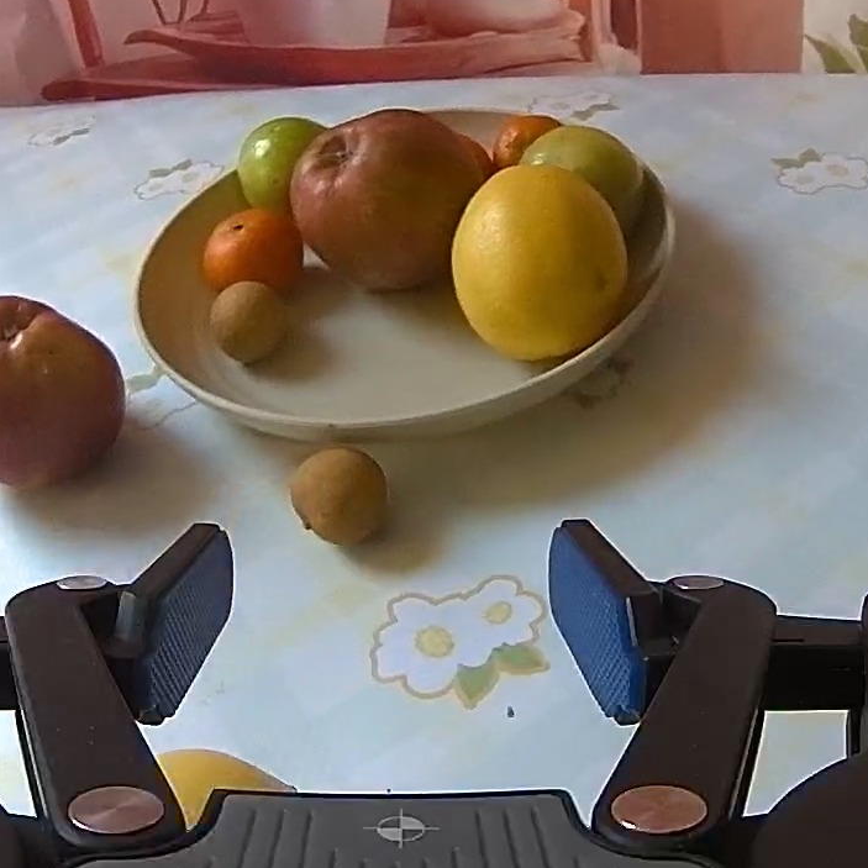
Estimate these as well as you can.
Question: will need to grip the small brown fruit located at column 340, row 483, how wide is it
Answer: 0.026 m.

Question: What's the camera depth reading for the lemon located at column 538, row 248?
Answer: 0.270 m.

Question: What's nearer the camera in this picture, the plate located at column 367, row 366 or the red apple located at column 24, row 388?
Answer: The red apple.

